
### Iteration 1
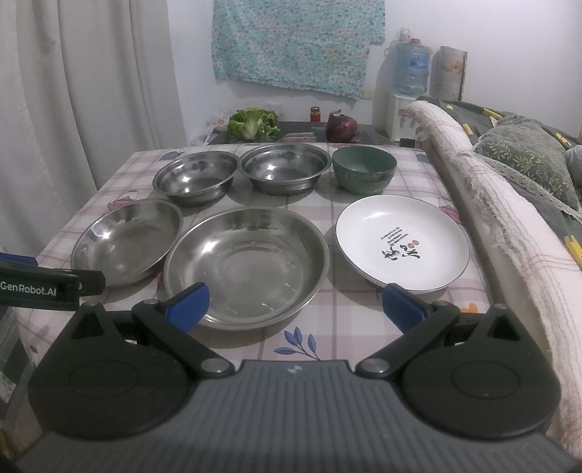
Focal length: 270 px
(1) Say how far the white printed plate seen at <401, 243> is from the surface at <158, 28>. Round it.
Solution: Just about 6 ft.
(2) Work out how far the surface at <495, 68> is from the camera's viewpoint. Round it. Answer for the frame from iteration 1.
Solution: That's 5 ft.

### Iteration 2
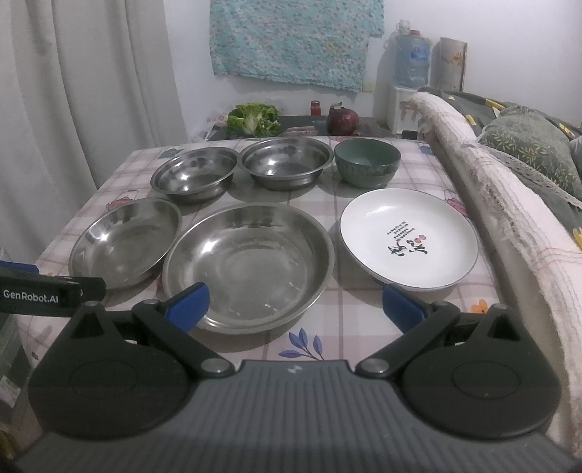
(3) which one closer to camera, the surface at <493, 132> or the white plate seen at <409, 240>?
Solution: The white plate seen at <409, 240> sits closer.

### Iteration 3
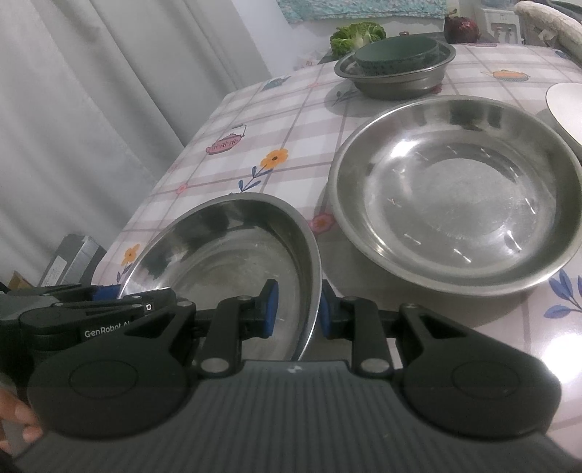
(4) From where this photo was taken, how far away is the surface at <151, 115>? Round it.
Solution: It's roughly 4 ft from the lens.
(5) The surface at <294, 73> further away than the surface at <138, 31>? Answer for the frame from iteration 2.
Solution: yep
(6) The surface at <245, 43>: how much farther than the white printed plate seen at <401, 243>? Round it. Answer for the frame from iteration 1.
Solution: The surface at <245, 43> is farther by 5 ft.
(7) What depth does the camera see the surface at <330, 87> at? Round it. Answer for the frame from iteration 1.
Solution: Close to 6 ft.
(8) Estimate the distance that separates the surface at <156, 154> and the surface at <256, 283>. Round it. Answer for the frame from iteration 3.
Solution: 4 ft or so.
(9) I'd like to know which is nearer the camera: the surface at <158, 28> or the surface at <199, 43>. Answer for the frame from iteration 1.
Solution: The surface at <158, 28> is closer.
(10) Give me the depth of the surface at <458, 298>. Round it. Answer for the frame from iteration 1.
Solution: I'd say 1 ft.
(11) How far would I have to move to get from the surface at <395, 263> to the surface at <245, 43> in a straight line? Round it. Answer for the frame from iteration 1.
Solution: That's roughly 7 ft.
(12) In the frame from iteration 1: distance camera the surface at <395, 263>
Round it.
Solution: Around 1 ft.
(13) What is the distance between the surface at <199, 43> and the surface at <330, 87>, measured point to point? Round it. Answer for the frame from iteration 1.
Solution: The distance is about 4 ft.
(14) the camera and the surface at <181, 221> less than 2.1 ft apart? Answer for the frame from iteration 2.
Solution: yep
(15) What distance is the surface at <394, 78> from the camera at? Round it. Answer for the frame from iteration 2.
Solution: Around 6 ft.
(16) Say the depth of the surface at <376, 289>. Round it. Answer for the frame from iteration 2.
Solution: Estimated at 1 ft.
